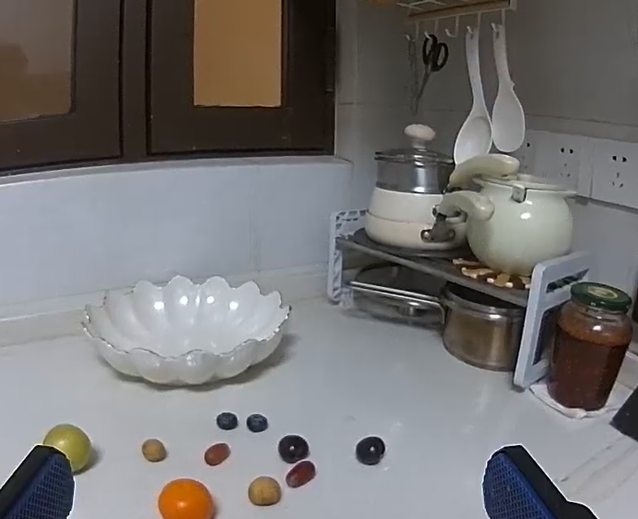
Camera-to-spot at (x=418, y=194) range? Use metres. Just the number.

0.743

Is the spot at (x=434, y=508) or is the spot at (x=420, y=99) the farther one from the camera?

spot at (x=420, y=99)

Depth of the spot at (x=22, y=407) from the viewer? Use metres. Just the number.

0.505

How much distance separates the camera from the spot at (x=13, y=19)? Use metres. Just the number.

0.632

Give an estimate of the distance between the spot at (x=418, y=194) and the spot at (x=13, y=19). Use metres. Just the number.

0.709

What's the z-distance of the spot at (x=429, y=286) from the camera? Use metres. Just the number.

0.903

